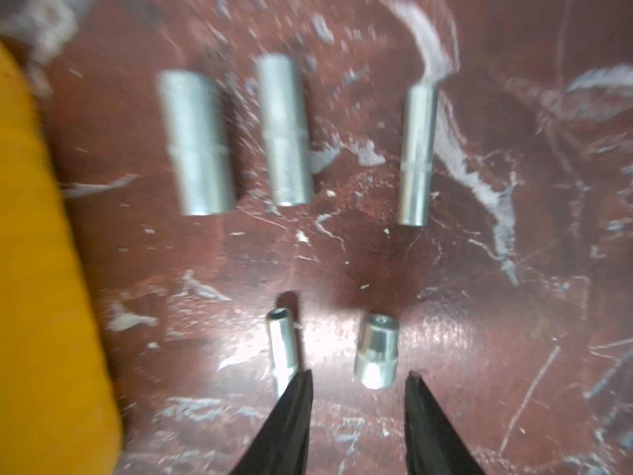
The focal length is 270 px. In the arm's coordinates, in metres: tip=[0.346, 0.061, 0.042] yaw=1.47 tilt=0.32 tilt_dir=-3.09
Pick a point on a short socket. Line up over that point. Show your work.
Short socket: pixel (375, 365)
Where the gripper would land: (360, 344)
Error right in the picture ≈ 0.007 m
Error up in the picture ≈ -0.007 m
Picture right, in the arm's axes = (cos(yaw), sin(yaw)) = (cos(1.47), sin(1.47)) = (0.101, 0.995)
Picture up, in the arm's axes = (-sin(yaw), cos(yaw)) = (-0.995, 0.101)
Move = error right * picture right + error up * picture up = 0.007 * (0.101, 0.995) + (-0.007) * (-0.995, 0.101) = (0.008, 0.006) m
Goal = tip + move = (0.346, 0.061) + (0.008, 0.006) = (0.354, 0.067) m
Length of the move = sqrt(0.008^2 + 0.006^2) = 0.010 m
Lined up before moving (within 0.02 m)? 0.010 < 0.02, so yes
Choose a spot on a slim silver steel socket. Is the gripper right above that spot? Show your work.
Slim silver steel socket: pixel (188, 94)
Where the gripper would land: (360, 344)
Error right in the picture ≈ -0.060 m
Error up in the picture ≈ 0.094 m
Picture right, in the arm's axes = (cos(yaw), sin(yaw)) = (cos(1.47), sin(1.47)) = (0.101, 0.995)
Picture up, in the arm's axes = (-sin(yaw), cos(yaw)) = (-0.995, 0.101)
Move = error right * picture right + error up * picture up = -0.060 * (0.101, 0.995) + 0.094 * (-0.995, 0.101) = (-0.100, -0.050) m
Goal = tip + move = (0.346, 0.061) + (-0.100, -0.050) = (0.246, 0.011) m
Length of the move = sqrt((-0.100)^2 + (-0.050)^2) = 0.112 m
Lined up (within 0.02 m)? 0.112 >= 0.02, so no
